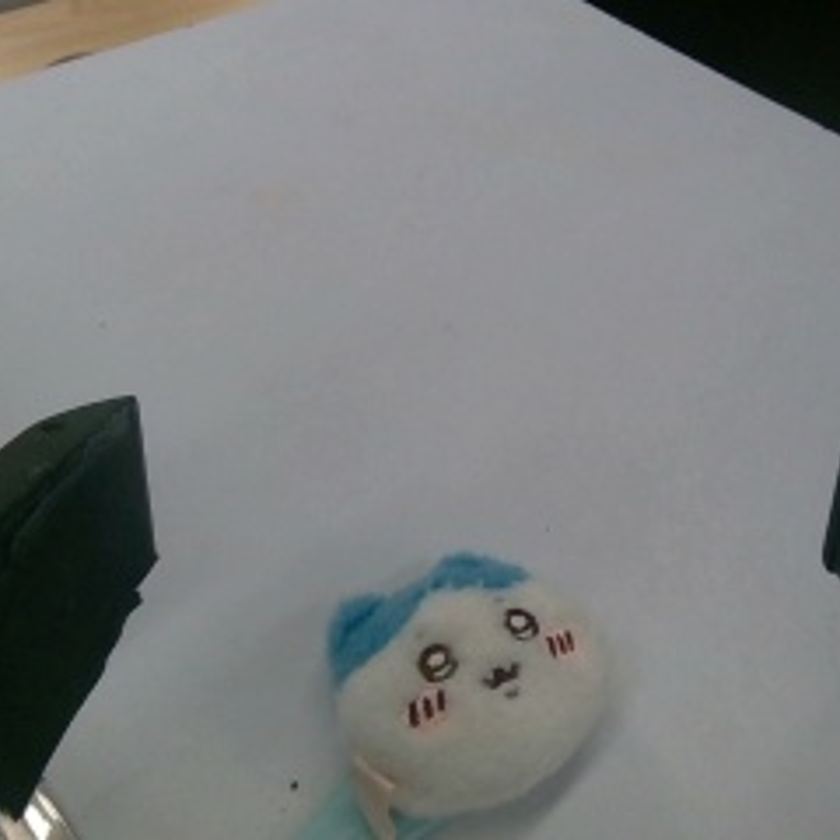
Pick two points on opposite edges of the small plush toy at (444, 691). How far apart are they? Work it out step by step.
Physical span ≈ 5.8 cm
Endpoints: (345, 730), (593, 634)
Span in pixels = √((593 - 345)² + (730 - 634)²) = 266 px
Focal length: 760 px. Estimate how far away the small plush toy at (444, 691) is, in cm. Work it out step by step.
Distance = focal length · physical span / span in pixels = 760 · 5.8 / 266 = 16.6 cm
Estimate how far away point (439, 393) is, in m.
0.24
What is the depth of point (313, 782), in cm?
17.1
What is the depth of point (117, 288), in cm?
26.0
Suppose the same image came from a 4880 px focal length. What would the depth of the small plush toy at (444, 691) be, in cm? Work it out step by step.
Distance = focal length · physical span / span in pixels = 4880 · 5.8 / 266 = 106.4 cm
